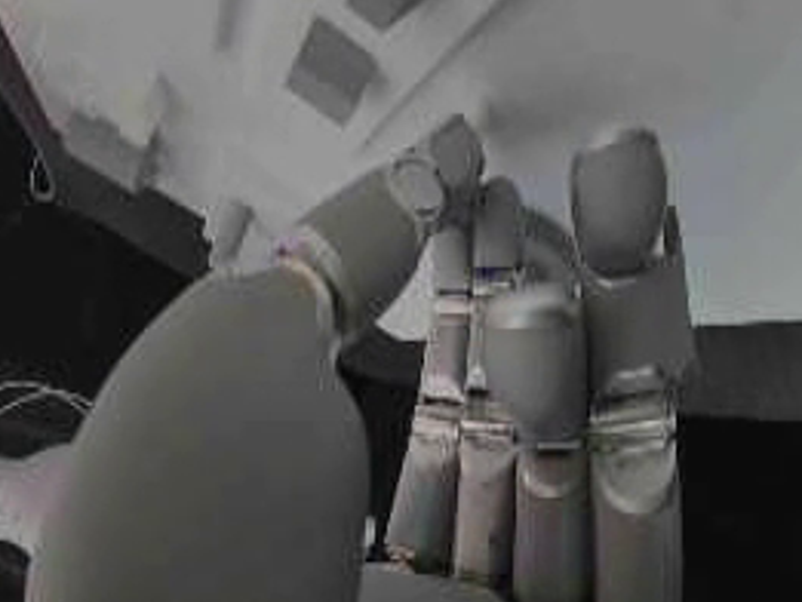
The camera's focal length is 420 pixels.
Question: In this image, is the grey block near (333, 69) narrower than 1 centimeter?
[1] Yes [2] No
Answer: 2

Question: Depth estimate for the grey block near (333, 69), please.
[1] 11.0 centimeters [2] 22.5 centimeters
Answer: 1

